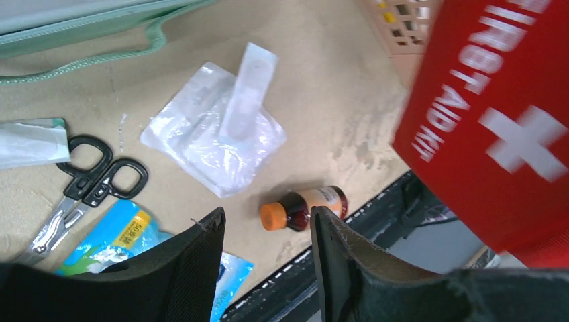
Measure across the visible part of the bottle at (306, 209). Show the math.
Actual size ≈ 10.3 cm
Edges: (260, 217), (347, 203)
Apparent size = √((347 − 260)² + (217 − 203)²) = 88 px
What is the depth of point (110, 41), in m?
0.203
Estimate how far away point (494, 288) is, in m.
0.032
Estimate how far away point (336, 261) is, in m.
0.094
